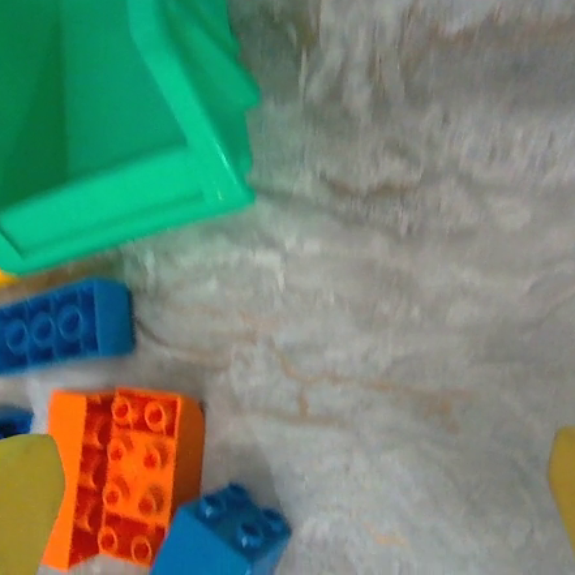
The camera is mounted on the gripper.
<question>Gripper pointing at the orange brick at x=125, y=471 with under 5 cm of offset from its axis? Return a boolean.</question>
<answer>False</answer>
<question>Quick one: lateral offset from the jaws to the small blue brick at x=223, y=530? Give it in centimetres. Number only. Count left as positive.</question>
<answer>2.6</answer>
<question>Along the gripper's forward direction, how far do the fingertips have left to the small blue brick at x=223, y=530? Give it in centimetres. Number only.</question>
<answer>4.5</answer>
<question>The orange brick at x=125, y=471 — how far ahead of the fingertips along the approach axis? Give it in centimetres. Number only.</question>
<answer>7.3</answer>
